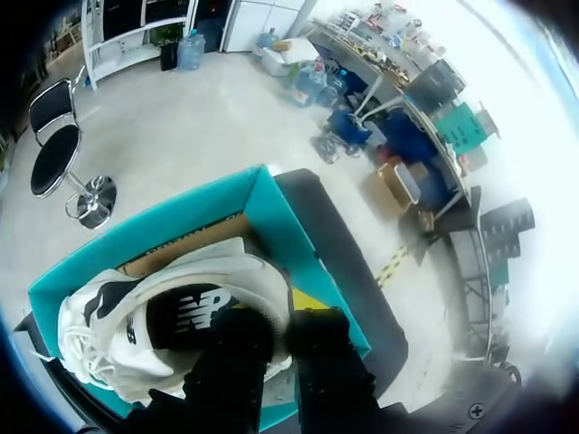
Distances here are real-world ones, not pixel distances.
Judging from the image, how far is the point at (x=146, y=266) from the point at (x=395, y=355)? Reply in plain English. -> The 3D distance between the point at (x=146, y=266) and the point at (x=395, y=355) comes to 66.1 centimeters.
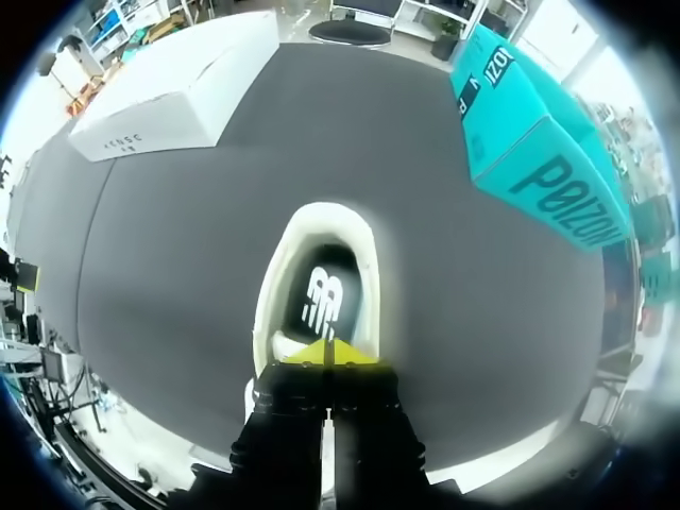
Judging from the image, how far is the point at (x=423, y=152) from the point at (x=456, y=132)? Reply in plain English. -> The 3D distance between the point at (x=423, y=152) and the point at (x=456, y=132) comes to 9.0 centimeters.
